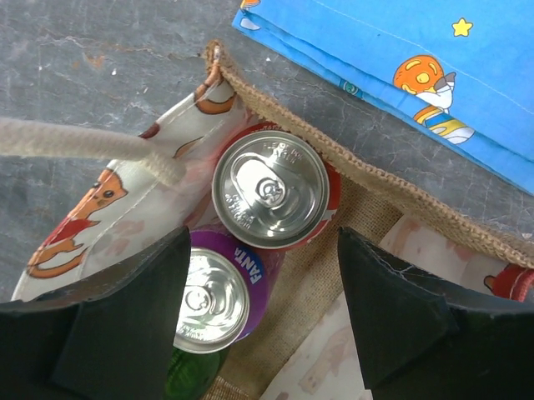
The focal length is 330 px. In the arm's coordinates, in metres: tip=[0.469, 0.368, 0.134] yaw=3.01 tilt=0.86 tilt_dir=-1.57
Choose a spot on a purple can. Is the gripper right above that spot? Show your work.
Purple can: at (232, 275)
Going straight down, the gripper lands at: (263, 237)
Error right in the image ≈ -0.015 m
Error up in the image ≈ -0.018 m
Image right, in the arm's axes = (cos(yaw), sin(yaw)) = (cos(3.01), sin(3.01)) = (-0.991, 0.131)
Image up, in the arm's axes = (-sin(yaw), cos(yaw)) = (-0.131, -0.991)
Move = error right × image right + error up × image up = -0.015 × (-0.991, 0.131) + (-0.018) × (-0.131, -0.991) = (0.017, 0.016) m
Target = tip + move = (0.469, 0.368) + (0.017, 0.016) = (0.486, 0.384) m
Length of the move = √(0.017² + 0.016²) = 0.023 m
Lined up (within 0.02 m)? 0.023 ≥ 0.02, so no
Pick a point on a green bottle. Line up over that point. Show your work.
Green bottle: at (192, 375)
Going straight down, the gripper lands at: (263, 237)
Error right in the image ≈ -0.045 m
Error up in the image ≈ -0.085 m
Image right, in the arm's axes = (cos(yaw), sin(yaw)) = (cos(3.01), sin(3.01)) = (-0.991, 0.131)
Image up, in the arm's axes = (-sin(yaw), cos(yaw)) = (-0.131, -0.991)
Move = error right × image right + error up × image up = -0.045 × (-0.991, 0.131) + (-0.085) × (-0.131, -0.991) = (0.056, 0.078) m
Target = tip + move = (0.469, 0.368) + (0.056, 0.078) = (0.525, 0.446) m
Length of the move = √(0.056² + 0.078²) = 0.096 m
Lined up before moving (within 0.02 m)? 0.096 ≥ 0.02, so no
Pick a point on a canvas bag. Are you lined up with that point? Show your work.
Canvas bag: at (193, 131)
Going straight down, the gripper lands at: (263, 237)
Error right in the image ≈ -0.024 m
Error up in the image ≈ 0.046 m
Image right, in the arm's axes = (cos(yaw), sin(yaw)) = (cos(3.01), sin(3.01)) = (-0.991, 0.131)
Image up, in the arm's axes = (-sin(yaw), cos(yaw)) = (-0.131, -0.991)
Move = error right × image right + error up × image up = -0.024 × (-0.991, 0.131) + 0.046 × (-0.131, -0.991) = (0.018, -0.049) m
Target = tip + move = (0.469, 0.368) + (0.018, -0.049) = (0.487, 0.319) m
Length of the move = √(0.018² + (-0.049)²) = 0.052 m
Lined up (within 0.02 m)? 0.052 ≥ 0.02, so no
